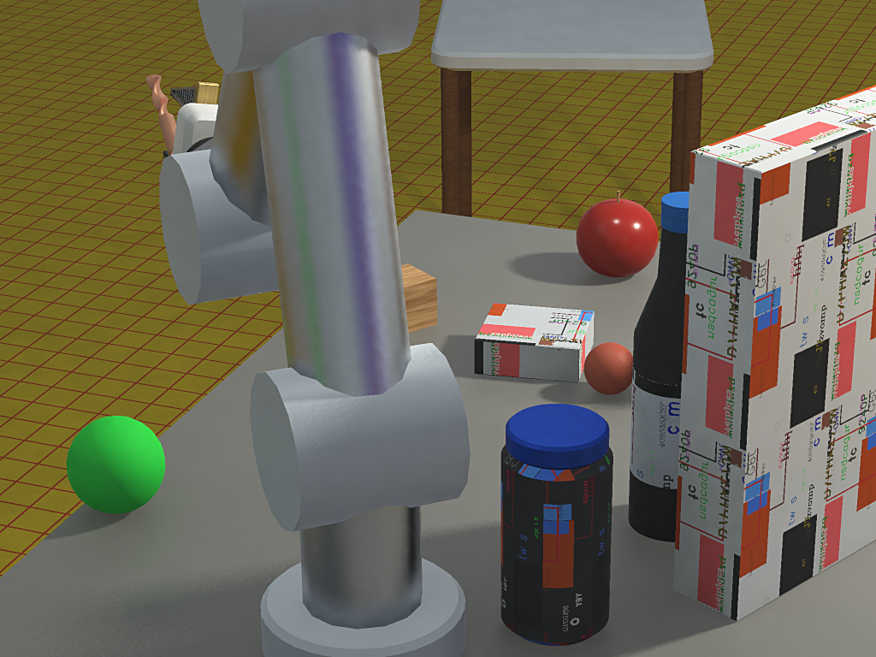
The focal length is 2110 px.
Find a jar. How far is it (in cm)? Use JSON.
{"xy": [556, 524], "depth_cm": 124.2}
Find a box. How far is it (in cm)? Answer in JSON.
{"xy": [534, 342], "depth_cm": 162.3}
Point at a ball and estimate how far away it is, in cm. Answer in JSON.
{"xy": [609, 368], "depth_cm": 158.1}
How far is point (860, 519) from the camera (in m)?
1.374
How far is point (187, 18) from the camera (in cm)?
516.4
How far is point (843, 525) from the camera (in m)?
1.361
